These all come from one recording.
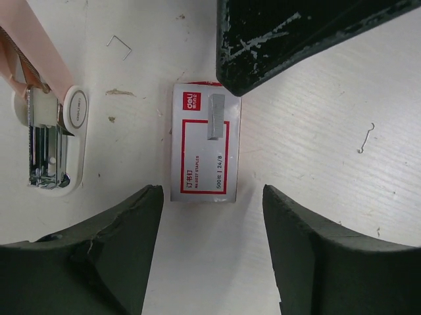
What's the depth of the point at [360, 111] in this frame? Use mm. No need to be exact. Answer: 163
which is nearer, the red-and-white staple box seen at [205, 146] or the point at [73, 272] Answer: point at [73, 272]
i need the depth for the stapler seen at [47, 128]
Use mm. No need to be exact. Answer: 136
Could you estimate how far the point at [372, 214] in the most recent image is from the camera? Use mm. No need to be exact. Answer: 175
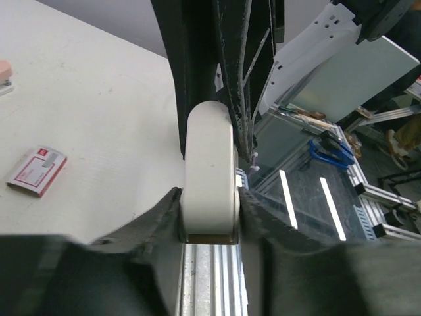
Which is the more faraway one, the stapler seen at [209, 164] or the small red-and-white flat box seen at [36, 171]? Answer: small red-and-white flat box
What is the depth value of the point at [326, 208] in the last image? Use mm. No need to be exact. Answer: 633
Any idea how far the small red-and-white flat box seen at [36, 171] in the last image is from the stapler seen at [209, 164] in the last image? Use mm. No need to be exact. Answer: 307
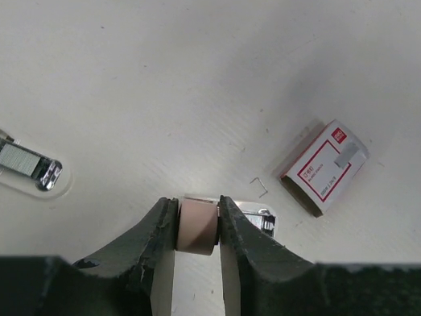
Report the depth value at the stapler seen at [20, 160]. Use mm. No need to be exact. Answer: 167
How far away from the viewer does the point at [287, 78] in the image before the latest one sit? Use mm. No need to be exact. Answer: 418
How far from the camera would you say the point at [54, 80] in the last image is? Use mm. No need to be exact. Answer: 205
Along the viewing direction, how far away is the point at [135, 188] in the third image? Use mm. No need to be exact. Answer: 199
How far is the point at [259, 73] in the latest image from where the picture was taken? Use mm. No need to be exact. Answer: 255
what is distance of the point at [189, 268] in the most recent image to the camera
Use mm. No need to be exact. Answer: 193
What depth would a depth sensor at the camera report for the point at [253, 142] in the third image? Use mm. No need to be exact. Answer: 234
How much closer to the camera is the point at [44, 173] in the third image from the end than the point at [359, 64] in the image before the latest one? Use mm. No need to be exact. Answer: 571
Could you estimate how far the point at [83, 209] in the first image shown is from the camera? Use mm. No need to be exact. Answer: 160
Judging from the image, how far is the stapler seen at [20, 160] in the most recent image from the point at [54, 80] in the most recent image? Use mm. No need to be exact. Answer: 64
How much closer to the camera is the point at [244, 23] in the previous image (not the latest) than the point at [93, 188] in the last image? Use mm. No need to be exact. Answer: 82
